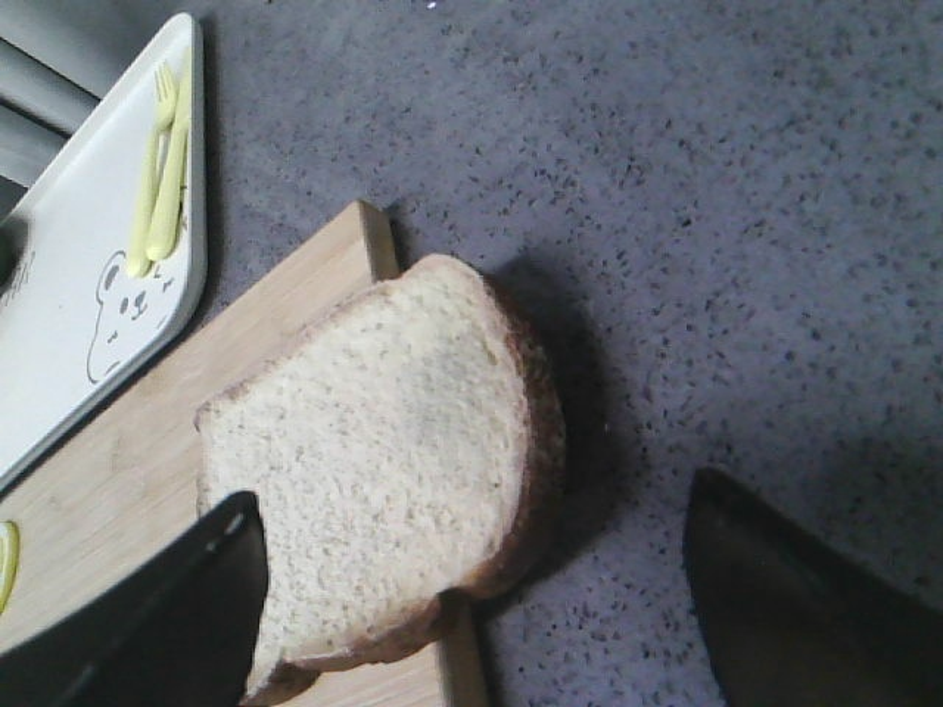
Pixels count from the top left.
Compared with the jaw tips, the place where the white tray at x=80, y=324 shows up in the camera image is higher.
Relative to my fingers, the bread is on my left.
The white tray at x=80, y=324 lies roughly 0.43 m from the fingertips.
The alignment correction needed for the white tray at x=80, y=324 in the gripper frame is 0.25 m to the left and 0.08 m down.
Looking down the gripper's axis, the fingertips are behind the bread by 0.08 m.
